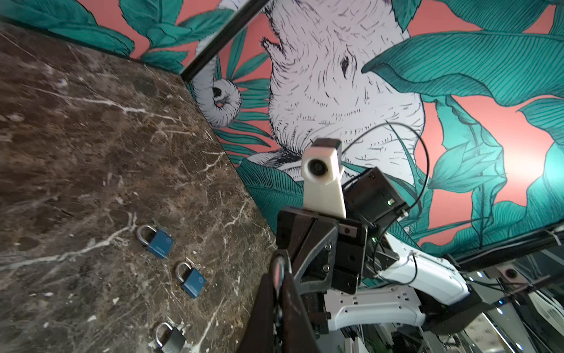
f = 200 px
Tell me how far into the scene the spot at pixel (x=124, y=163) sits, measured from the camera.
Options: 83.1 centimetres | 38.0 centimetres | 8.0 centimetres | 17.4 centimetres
38.0 centimetres
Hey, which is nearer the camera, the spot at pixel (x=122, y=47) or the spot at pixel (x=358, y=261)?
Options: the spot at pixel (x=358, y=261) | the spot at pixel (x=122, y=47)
the spot at pixel (x=358, y=261)
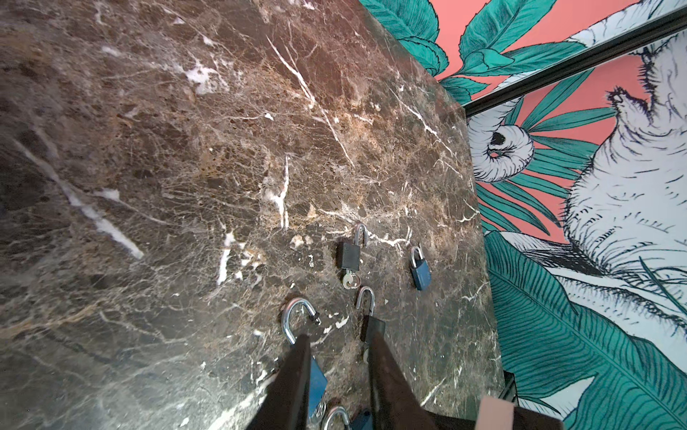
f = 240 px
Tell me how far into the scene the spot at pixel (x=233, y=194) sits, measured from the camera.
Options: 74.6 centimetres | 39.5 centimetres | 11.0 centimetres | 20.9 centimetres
20.9 centimetres
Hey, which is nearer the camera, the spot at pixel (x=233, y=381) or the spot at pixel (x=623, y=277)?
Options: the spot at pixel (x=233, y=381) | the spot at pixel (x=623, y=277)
the spot at pixel (x=233, y=381)
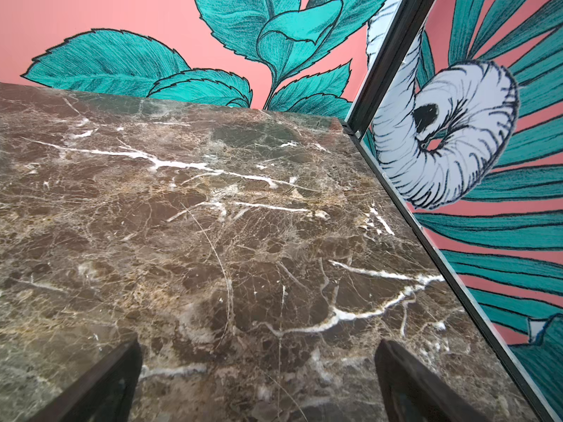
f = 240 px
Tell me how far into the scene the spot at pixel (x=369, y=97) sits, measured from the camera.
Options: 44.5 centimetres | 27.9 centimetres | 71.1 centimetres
44.5 centimetres
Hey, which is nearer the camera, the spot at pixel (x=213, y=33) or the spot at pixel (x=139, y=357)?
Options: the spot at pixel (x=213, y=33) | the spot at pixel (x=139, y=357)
the spot at pixel (x=139, y=357)
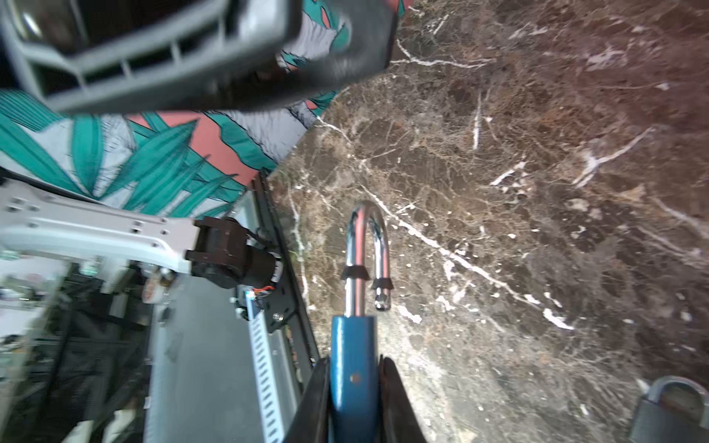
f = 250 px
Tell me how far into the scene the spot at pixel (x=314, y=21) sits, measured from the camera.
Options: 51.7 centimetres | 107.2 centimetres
51.7 centimetres
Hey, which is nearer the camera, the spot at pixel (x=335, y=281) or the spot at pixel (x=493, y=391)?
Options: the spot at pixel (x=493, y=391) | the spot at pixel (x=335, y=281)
the spot at pixel (x=493, y=391)
